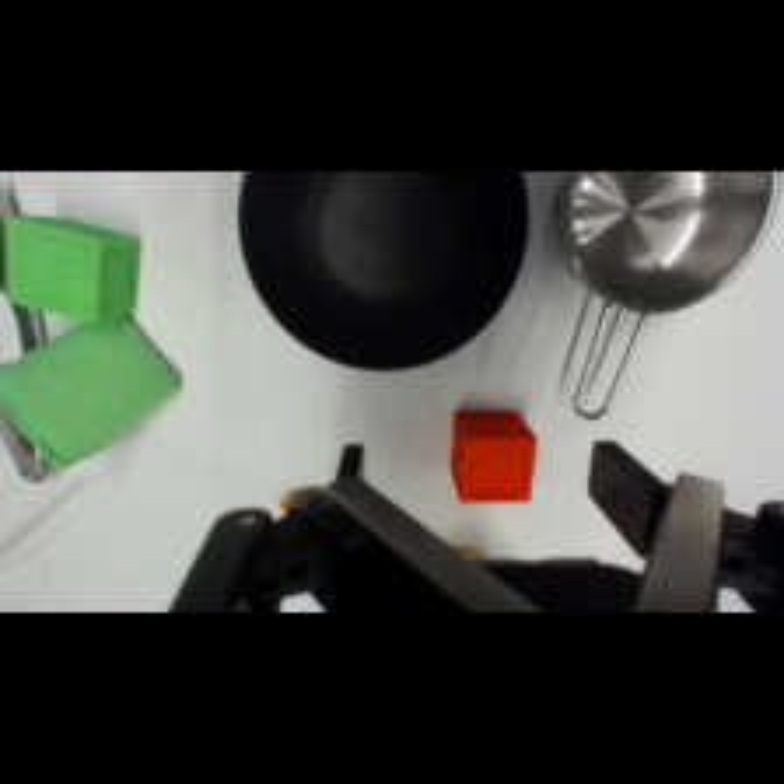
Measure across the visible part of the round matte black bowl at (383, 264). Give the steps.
True size ≈ 16.8 cm
Opposite edges: (250, 271), (516, 271)
Size in pixels = 516 - 250 = 266 px
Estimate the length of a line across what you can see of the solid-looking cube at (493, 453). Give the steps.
True size ≈ 7.4 cm
Opposite edges: (493, 411), (493, 502)
Size in pixels = 502 - 411 = 91 px
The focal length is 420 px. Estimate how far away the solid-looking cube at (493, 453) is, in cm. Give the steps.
Depth = focal length × true size / size in pixels = 420 × 7.4 / 91 = 34.2 cm
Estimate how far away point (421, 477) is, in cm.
38.1
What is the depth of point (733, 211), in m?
0.285
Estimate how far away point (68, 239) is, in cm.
26.8
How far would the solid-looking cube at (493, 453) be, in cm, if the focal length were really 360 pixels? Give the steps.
Depth = focal length × true size / size in pixels = 360 × 7.4 / 91 = 29.3 cm
